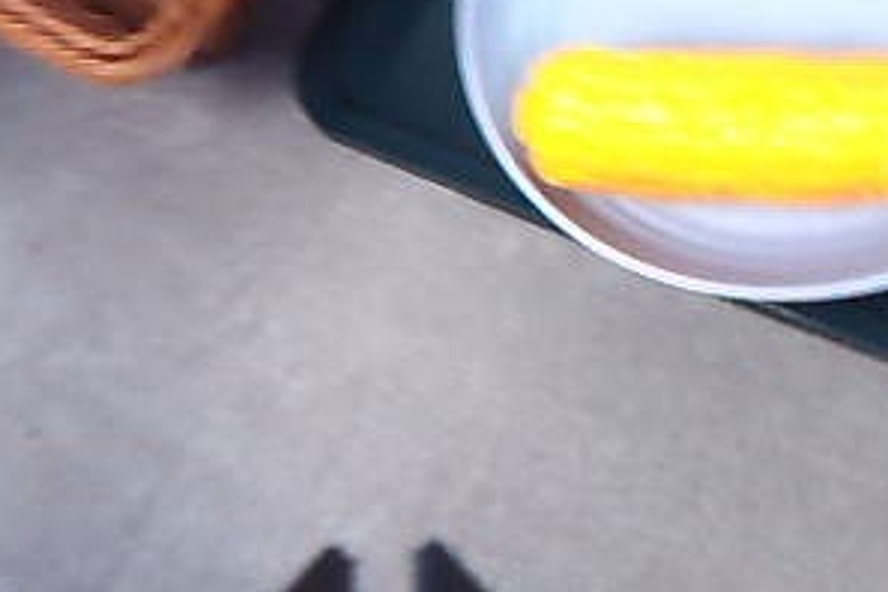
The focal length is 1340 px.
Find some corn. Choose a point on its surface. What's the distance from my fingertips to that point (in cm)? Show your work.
Where the fingertips would meet: at (387, 585), depth ~ 12.3 cm
Corn: at (772, 124), depth ~ 36.4 cm
Ahead = object depth - fingertip depth = 36.4 - 12.3 = 24.1 cm
Right of the fingertips ~ 10.6 cm
Down from the fingertips ~ -6.7 cm
Total distance = sqrt(ahead**2 + right**2 + down**2) = sqrt(24.1**2 + 10.6**2 + (-6.7)**2) = 27.2 cm
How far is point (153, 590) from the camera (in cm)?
42.2
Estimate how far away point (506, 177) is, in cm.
42.9
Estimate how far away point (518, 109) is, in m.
0.412
